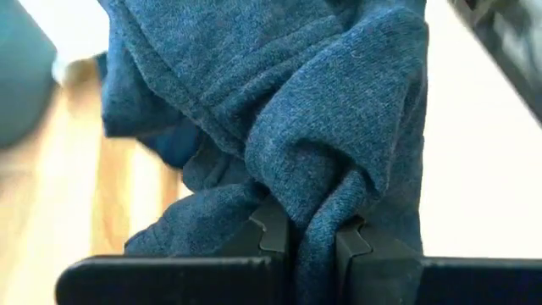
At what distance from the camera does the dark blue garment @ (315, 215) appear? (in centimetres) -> 7.7 cm, roughly.
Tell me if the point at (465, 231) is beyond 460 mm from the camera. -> no
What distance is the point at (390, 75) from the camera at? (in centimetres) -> About 8.4 cm.
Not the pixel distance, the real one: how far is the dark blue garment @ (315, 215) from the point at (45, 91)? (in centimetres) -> Best guess: 39.5 cm.
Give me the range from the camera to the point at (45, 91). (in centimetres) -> About 32.9 cm.
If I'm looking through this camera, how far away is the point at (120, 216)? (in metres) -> Depth: 0.285 m.
